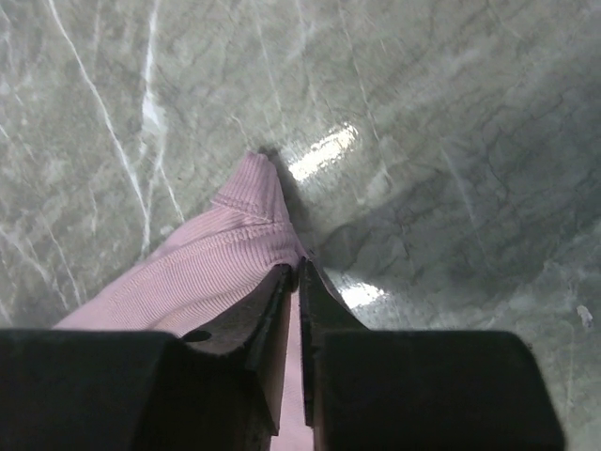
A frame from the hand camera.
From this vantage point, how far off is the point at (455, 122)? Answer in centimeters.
About 12.2cm.
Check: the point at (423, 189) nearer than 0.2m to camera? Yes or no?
Yes.
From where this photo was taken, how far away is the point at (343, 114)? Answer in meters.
About 0.134m.
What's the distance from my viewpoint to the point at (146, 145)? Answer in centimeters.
About 16.9cm.
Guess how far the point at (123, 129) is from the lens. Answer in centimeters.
About 17.1cm.
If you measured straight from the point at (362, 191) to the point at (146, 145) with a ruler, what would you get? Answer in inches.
About 4.0in.
